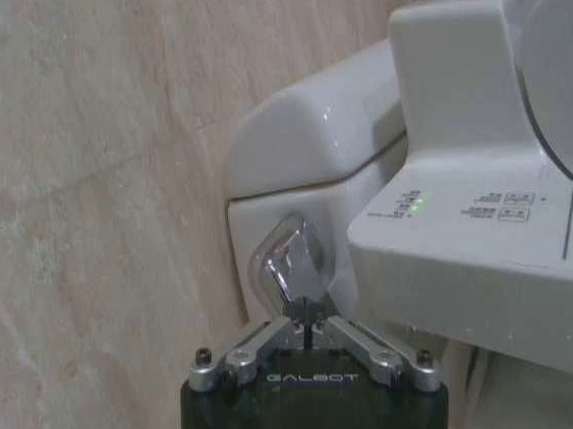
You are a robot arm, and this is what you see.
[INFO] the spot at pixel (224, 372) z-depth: 0.12 m
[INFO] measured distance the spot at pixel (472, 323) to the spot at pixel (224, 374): 0.12 m
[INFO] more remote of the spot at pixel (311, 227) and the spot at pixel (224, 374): the spot at pixel (311, 227)
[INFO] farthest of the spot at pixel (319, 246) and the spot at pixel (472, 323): the spot at pixel (319, 246)
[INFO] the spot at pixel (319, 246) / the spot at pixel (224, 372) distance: 0.15 m
